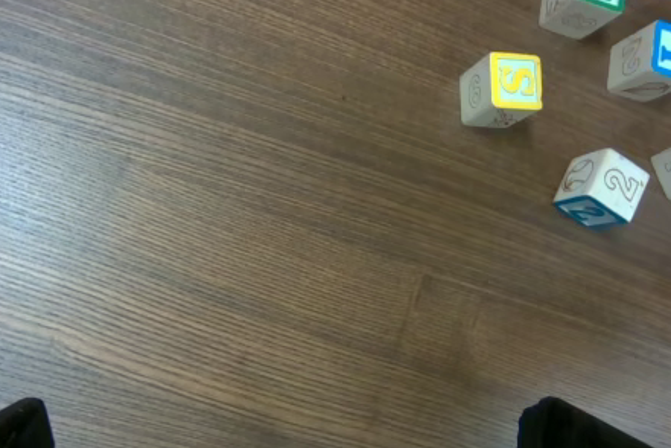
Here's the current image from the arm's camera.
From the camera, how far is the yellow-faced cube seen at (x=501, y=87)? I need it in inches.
9.9 inches

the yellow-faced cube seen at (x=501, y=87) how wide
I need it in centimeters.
4.1 centimeters

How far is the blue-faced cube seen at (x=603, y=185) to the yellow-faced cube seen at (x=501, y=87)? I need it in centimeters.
7.6 centimeters

